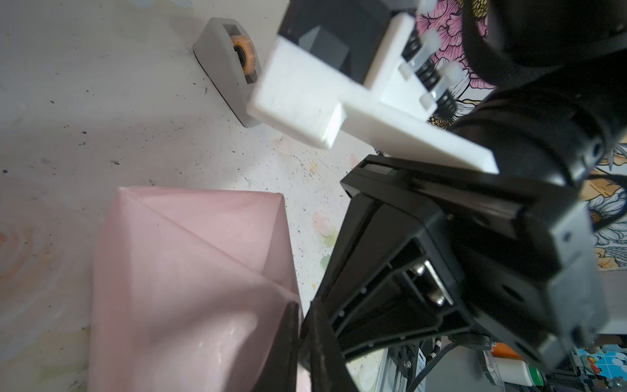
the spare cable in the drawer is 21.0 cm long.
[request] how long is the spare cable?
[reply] 21.0 cm
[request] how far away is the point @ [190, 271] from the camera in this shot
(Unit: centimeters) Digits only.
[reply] 8.6
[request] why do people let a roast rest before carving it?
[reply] resting helps the meat hold on to its juices when you cut it.
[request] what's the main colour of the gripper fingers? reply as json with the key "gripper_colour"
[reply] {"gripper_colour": "black"}
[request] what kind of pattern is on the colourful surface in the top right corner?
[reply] a flower pattern
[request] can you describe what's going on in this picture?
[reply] a black gripper reaches in from the right over a pale tabletop, next to a pale pink item with a smooth, slightly shiny surface. a small grey tape dispenser sits further back, and there's a colourful patterned surface and some clutter off to the right.
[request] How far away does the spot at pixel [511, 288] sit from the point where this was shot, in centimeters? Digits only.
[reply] 7.5
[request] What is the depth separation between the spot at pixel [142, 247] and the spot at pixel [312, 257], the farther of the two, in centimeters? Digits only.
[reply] 22.8
